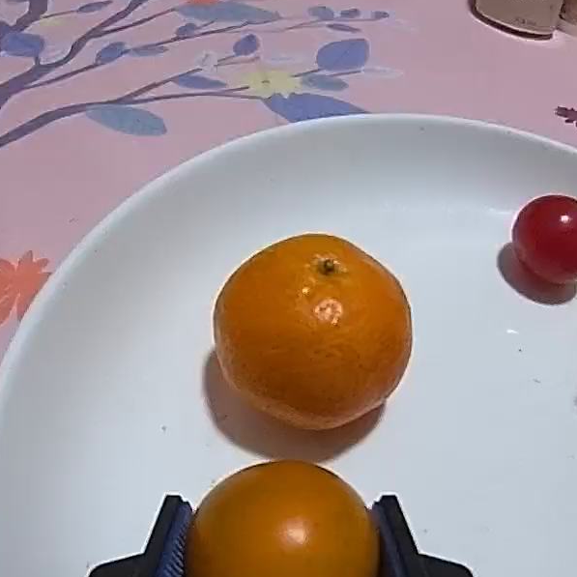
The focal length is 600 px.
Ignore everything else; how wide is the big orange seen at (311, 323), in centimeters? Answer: About 4.5 centimeters
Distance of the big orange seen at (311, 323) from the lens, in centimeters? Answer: About 12.5 centimeters
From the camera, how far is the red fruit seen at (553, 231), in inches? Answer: About 6.7 inches
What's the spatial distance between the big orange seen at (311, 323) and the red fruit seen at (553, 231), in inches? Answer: About 3.8 inches
